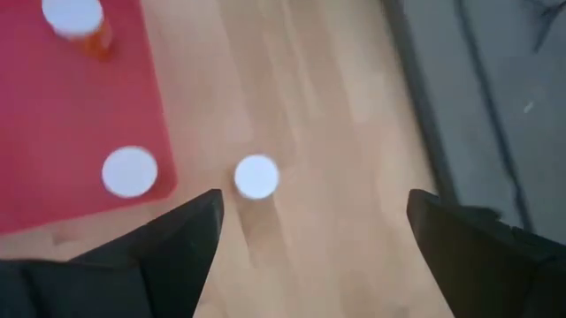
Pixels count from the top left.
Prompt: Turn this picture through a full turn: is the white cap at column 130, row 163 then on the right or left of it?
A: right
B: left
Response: B

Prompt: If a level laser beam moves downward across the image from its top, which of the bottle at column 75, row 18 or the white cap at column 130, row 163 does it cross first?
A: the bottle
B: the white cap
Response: A

